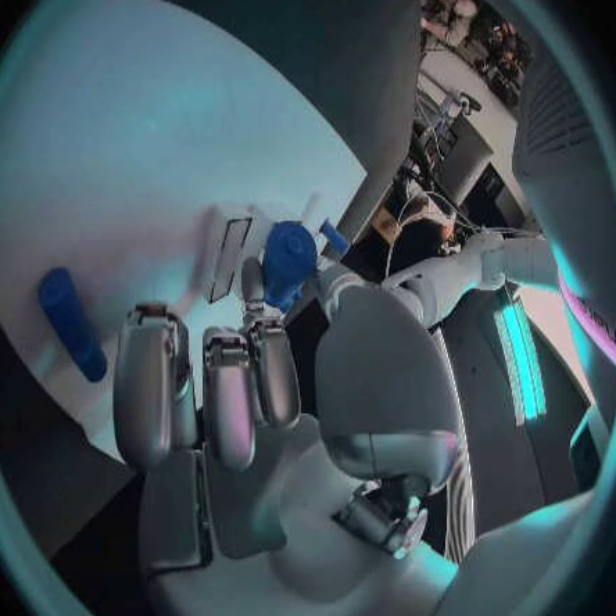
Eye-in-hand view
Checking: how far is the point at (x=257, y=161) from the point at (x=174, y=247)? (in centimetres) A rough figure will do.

About 6cm

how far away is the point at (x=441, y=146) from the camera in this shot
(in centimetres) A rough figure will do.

About 97cm

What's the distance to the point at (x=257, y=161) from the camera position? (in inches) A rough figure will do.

About 4in

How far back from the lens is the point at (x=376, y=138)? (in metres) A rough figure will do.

About 0.22m

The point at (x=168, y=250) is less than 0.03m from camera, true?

No

